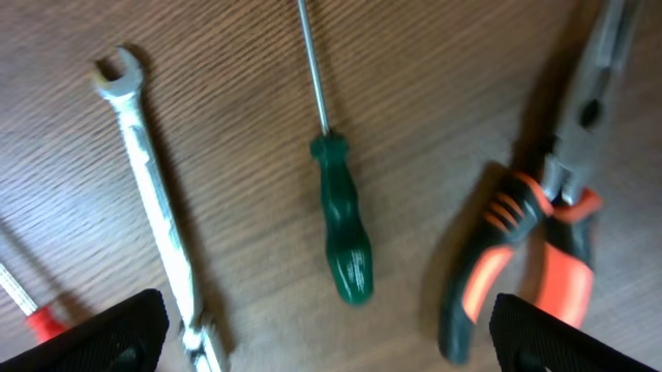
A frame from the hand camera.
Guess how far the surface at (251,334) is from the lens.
0.164 m
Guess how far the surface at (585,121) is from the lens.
0.130 m
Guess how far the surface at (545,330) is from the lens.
0.072 m
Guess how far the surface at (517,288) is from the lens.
0.162 m
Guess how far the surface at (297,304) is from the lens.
0.161 m
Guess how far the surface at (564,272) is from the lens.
0.147 m
